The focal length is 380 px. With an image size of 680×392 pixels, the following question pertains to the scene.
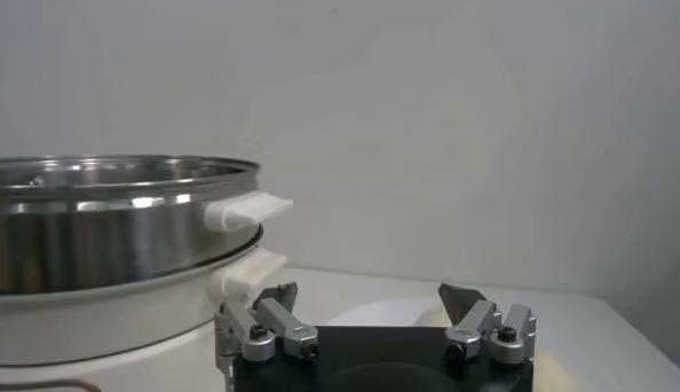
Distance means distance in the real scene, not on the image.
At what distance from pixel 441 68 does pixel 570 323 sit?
1.445 feet

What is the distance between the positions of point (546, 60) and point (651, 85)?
156 millimetres

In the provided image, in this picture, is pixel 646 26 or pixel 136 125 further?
pixel 136 125

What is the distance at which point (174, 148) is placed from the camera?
0.721 metres

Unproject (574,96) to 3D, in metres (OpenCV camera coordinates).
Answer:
(0.365, -0.154, 0.571)

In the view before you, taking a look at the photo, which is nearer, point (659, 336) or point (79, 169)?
point (79, 169)

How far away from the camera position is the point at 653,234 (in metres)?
0.584

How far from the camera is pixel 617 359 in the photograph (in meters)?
0.451

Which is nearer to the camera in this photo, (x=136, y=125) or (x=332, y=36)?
(x=332, y=36)

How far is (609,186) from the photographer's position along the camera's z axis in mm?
583

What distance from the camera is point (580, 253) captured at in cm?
61.1

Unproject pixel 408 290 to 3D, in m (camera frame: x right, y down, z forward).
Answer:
(0.116, 0.161, 0.631)

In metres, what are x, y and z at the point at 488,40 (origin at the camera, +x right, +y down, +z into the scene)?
(0.235, -0.245, 0.586)

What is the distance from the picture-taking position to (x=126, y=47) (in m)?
0.698

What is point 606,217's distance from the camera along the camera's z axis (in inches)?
23.37

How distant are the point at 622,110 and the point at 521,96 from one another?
15.0 centimetres

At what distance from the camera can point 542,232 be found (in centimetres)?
61.8

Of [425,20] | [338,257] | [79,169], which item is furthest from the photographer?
[338,257]

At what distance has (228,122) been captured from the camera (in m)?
0.698

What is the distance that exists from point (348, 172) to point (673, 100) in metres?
0.511

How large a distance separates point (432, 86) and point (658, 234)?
1.435ft

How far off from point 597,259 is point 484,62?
1.237 ft

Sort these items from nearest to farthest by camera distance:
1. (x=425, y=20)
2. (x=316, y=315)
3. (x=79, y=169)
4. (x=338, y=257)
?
(x=79, y=169) < (x=316, y=315) < (x=425, y=20) < (x=338, y=257)
